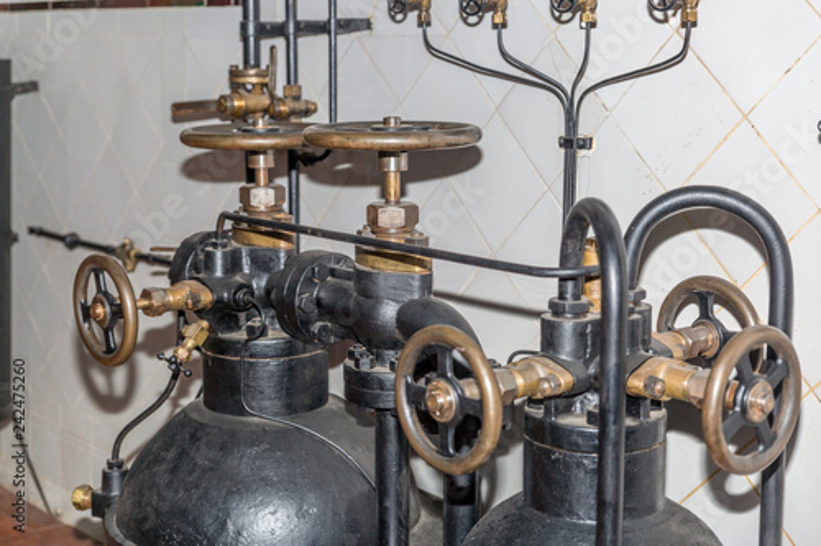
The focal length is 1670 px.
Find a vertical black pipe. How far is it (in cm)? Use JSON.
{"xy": [775, 295], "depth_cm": 225.2}
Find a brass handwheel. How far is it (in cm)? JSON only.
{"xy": [393, 135], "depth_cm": 242.6}
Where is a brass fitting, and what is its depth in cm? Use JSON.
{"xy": [526, 381], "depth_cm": 217.3}
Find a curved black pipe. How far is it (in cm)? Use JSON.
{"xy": [608, 350], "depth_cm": 208.8}
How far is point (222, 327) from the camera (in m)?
2.788
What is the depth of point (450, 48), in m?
3.020
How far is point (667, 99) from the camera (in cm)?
266.4
